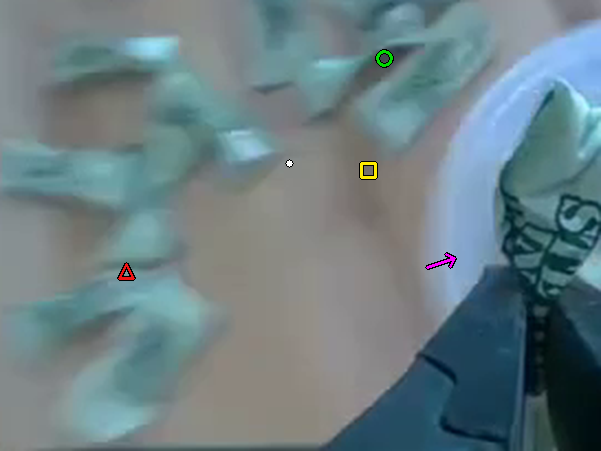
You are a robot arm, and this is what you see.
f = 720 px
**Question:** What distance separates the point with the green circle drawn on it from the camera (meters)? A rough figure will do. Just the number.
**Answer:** 0.27

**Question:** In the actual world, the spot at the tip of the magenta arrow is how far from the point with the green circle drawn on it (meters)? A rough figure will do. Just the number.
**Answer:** 0.08

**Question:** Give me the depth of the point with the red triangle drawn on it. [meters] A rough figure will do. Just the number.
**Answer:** 0.30

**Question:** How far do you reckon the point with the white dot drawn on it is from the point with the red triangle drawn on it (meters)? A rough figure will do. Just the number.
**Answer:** 0.08

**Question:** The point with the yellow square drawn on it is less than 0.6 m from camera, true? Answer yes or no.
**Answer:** Yes

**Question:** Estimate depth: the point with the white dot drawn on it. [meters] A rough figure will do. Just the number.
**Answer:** 0.28

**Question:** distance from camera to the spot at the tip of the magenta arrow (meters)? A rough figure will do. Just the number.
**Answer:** 0.25

